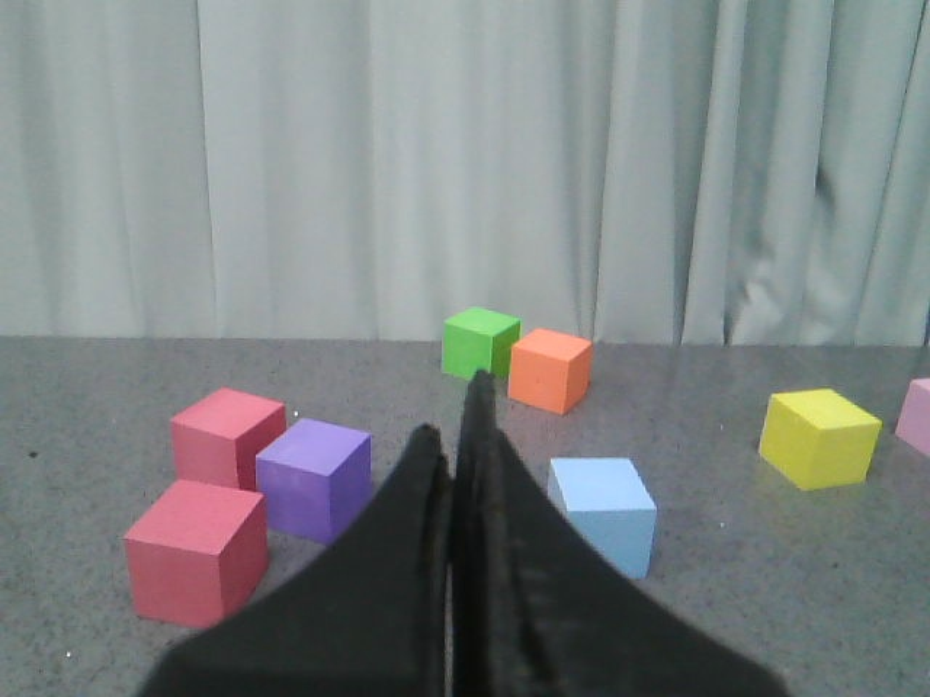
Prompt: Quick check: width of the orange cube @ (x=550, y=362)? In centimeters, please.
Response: Approx. 8.0 centimetres.

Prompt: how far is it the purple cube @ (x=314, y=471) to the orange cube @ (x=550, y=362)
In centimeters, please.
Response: Approx. 27.2 centimetres.

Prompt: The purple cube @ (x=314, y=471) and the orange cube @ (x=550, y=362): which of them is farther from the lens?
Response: The orange cube.

